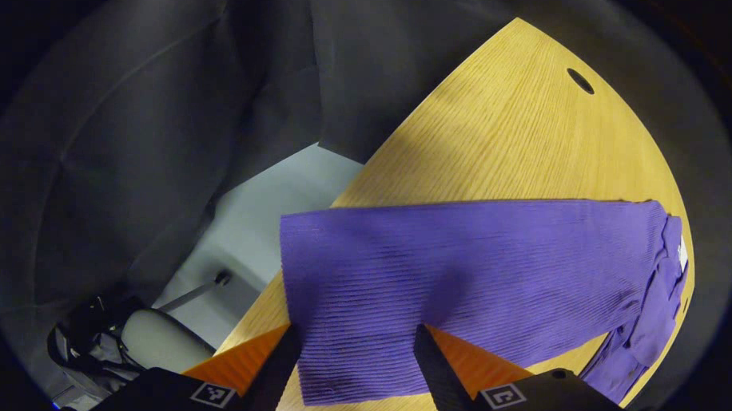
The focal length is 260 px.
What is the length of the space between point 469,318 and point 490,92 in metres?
0.20

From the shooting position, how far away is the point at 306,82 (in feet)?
1.98

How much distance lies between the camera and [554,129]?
0.18 metres

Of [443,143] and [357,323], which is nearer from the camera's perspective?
[357,323]

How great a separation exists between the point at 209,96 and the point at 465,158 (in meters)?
0.47

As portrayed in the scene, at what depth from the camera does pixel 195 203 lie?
0.53m

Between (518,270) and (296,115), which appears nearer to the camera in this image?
(518,270)

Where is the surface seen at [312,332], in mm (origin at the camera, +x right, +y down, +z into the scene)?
(-29, 78, 121)

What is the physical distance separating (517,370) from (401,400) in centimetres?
8.8

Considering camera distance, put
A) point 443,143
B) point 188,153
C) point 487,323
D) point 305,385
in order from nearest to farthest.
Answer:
point 305,385, point 487,323, point 443,143, point 188,153

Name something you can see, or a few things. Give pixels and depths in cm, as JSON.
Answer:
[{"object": "sleeve", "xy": [454, 280], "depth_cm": 13.4}]

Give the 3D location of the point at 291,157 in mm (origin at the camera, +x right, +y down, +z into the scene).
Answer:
(-254, -191, 840)

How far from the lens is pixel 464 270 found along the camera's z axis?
0.14 metres

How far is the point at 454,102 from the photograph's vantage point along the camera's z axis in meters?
0.17

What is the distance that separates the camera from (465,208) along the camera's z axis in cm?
14.4

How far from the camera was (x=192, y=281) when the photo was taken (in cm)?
69.5

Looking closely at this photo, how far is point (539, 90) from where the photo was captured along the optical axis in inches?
7.62

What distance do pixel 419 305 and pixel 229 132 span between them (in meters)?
0.59
